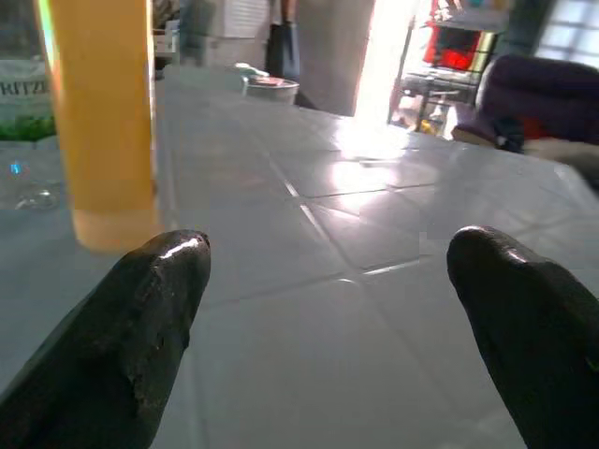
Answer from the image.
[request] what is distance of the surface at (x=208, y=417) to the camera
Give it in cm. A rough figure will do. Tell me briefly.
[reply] It's 14cm away.
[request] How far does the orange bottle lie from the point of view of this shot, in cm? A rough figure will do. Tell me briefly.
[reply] About 20cm from the camera.
